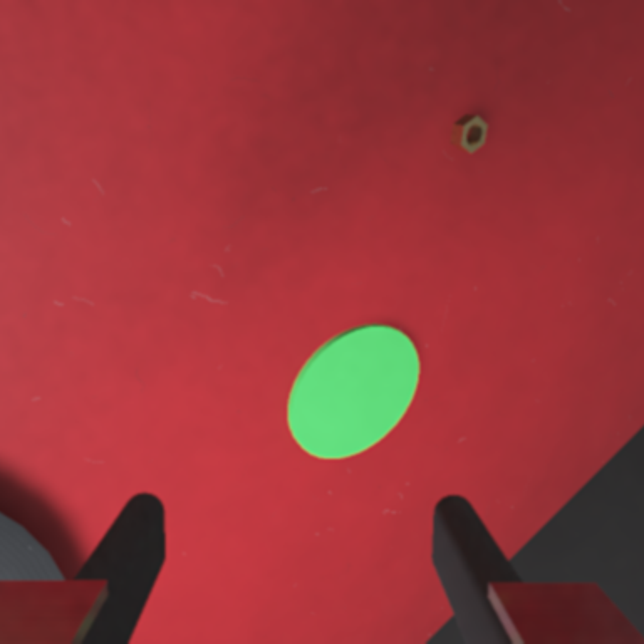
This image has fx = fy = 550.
Tell the distance of the fingers tips to the nut. In m, please. Format: JSON
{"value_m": 0.231}
Tell the distance of the fingers tips to the coaster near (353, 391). In m, please. Format: JSON
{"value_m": 0.183}
Tell the distance of the fingers tips to point (606, 131). In m, please. Format: JSON
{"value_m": 0.327}
Tell the distance of the fingers tips to point (181, 614). In m, please. Format: JSON
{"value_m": 0.243}
